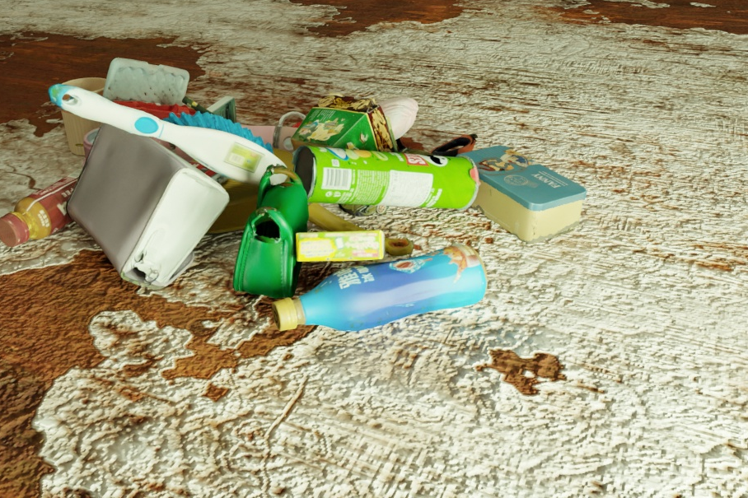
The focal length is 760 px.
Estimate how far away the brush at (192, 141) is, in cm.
85.0
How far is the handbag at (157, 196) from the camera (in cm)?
90.3
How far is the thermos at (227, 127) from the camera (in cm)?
112.7
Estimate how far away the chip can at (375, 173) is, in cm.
93.3
